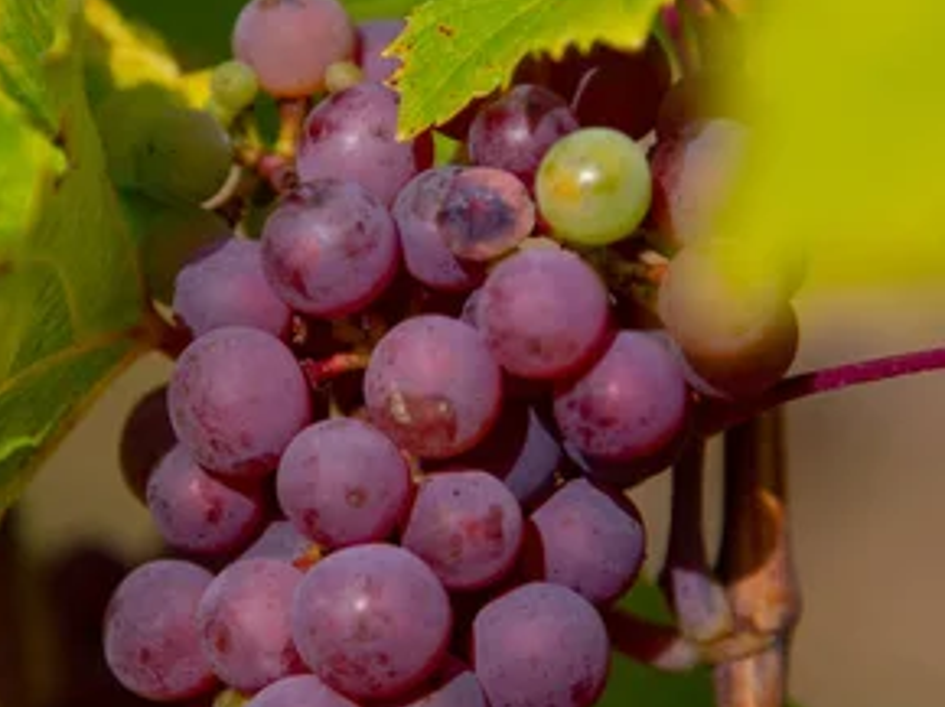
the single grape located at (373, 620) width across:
0.015 m
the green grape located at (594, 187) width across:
0.011 m
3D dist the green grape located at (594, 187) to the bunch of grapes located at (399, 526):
0.038 m
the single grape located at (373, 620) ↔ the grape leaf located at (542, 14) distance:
0.058 m
